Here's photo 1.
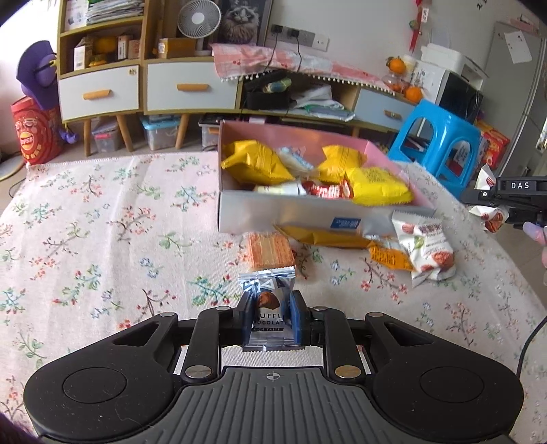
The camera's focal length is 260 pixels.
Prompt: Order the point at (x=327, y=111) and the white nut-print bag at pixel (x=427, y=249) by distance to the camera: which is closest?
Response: The white nut-print bag at pixel (x=427, y=249).

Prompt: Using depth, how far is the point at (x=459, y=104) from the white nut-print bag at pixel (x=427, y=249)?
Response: 59.2 in.

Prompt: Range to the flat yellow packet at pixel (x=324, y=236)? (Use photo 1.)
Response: 8.6 in.

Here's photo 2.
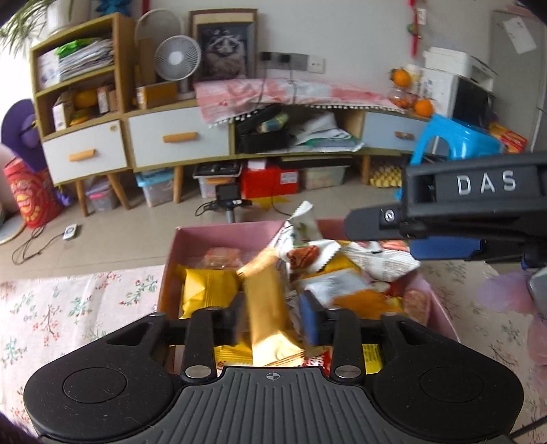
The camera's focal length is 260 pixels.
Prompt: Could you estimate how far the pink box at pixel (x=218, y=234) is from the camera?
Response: 11.3 in.

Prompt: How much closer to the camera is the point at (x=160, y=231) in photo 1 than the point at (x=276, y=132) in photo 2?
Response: 25.7 in.

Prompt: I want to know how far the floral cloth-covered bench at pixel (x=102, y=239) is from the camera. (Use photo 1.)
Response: 8.2 in.

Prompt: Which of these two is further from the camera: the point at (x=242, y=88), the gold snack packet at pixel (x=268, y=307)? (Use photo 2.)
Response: The point at (x=242, y=88).

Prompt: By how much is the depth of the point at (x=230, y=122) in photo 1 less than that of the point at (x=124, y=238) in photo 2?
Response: 19.0 in.

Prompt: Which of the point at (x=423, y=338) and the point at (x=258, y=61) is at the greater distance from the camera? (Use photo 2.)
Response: The point at (x=258, y=61).

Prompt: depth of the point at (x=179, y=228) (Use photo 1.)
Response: 9.4 in.

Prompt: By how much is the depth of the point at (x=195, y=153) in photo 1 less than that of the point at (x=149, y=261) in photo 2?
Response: 15.9 in.

